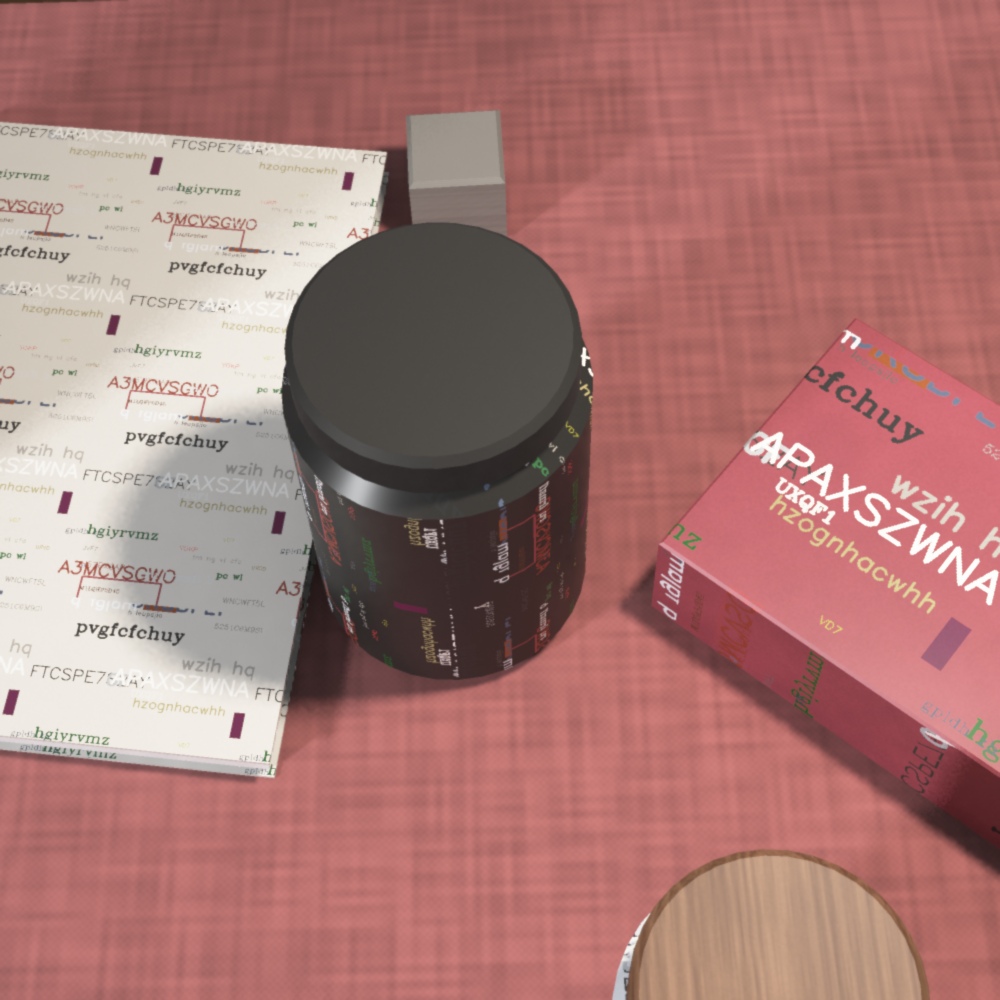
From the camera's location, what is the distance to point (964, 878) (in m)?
0.469

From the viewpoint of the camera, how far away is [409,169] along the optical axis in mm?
553

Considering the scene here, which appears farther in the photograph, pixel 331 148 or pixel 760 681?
pixel 331 148

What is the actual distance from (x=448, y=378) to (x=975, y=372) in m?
0.207

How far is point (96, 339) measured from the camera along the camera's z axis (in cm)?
54.6

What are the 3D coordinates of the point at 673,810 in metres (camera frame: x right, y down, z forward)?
(0.046, 0.082, 0.480)

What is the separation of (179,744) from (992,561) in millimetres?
219

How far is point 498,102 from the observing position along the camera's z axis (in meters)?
0.603

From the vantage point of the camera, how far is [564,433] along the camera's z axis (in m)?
0.422

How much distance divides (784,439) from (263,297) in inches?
6.61

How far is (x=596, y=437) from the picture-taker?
538mm

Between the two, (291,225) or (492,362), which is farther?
(291,225)

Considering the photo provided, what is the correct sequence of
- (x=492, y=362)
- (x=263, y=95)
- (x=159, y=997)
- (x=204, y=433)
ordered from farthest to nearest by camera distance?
(x=263, y=95)
(x=204, y=433)
(x=159, y=997)
(x=492, y=362)

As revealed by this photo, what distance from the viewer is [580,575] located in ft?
1.623

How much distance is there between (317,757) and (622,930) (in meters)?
0.094

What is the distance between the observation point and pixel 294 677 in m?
0.501

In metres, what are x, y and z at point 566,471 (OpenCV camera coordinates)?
(0.016, -0.007, 0.427)
